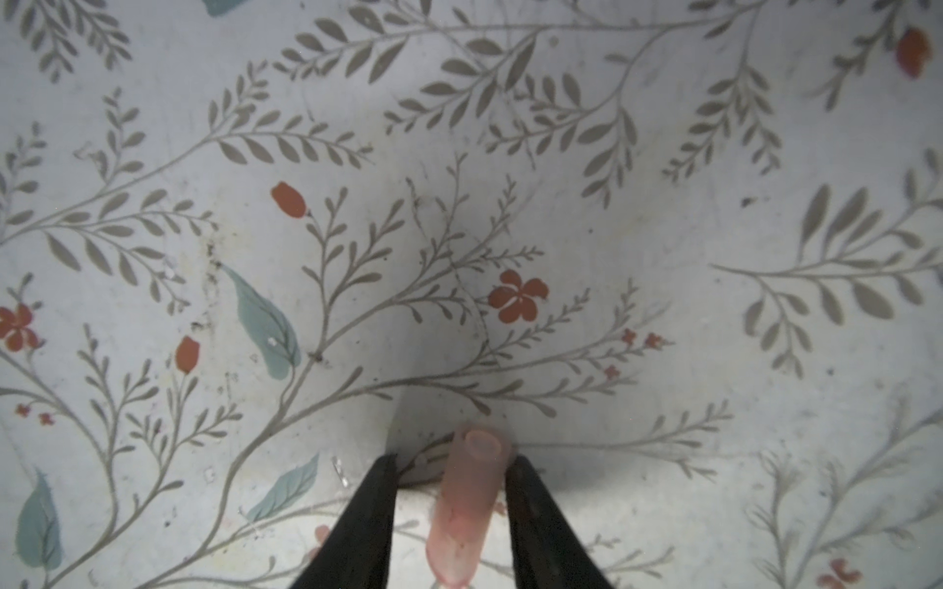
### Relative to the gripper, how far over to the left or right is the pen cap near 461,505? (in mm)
3 mm to the right

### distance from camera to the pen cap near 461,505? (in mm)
89 mm

